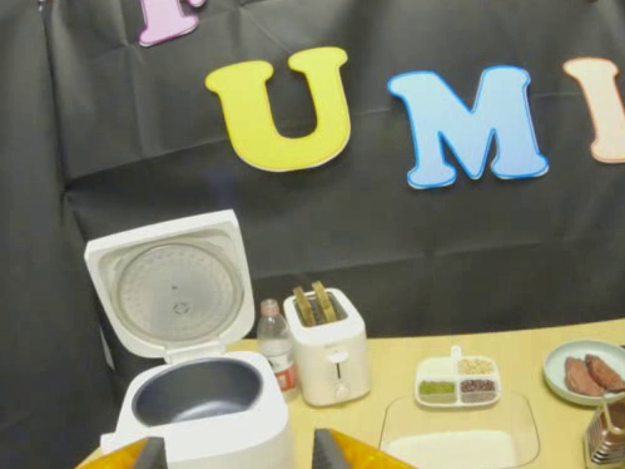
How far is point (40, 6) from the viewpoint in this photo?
988 mm

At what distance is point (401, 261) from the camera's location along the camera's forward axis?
1.00 m

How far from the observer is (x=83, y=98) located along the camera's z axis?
3.418ft

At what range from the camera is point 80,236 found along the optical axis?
1093mm

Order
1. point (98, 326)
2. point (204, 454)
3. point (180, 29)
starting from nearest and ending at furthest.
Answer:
point (204, 454) < point (180, 29) < point (98, 326)

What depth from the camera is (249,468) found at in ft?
1.30

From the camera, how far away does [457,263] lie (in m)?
0.97

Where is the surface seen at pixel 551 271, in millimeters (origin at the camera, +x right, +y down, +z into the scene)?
(643, 92, 922)

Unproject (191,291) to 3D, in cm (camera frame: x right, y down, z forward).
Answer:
(-20.3, 10.8, 64.2)

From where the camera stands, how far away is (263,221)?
103.1 cm

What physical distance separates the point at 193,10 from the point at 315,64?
0.42 metres

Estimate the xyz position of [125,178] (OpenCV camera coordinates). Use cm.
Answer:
(-53.1, -19.3, 105.6)

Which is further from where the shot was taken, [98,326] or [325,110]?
[98,326]

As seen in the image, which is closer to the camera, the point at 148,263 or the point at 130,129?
the point at 148,263

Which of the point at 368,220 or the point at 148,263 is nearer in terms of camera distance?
the point at 148,263

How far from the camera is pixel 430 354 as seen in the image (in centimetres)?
84.0

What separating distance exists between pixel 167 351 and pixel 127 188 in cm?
62.9

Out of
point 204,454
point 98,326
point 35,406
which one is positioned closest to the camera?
point 204,454

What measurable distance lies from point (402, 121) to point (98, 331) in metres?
1.11

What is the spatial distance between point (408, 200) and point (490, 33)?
543 millimetres

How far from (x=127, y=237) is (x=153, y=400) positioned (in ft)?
1.05

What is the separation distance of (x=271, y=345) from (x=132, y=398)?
286 mm

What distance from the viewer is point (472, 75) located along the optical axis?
0.85 metres
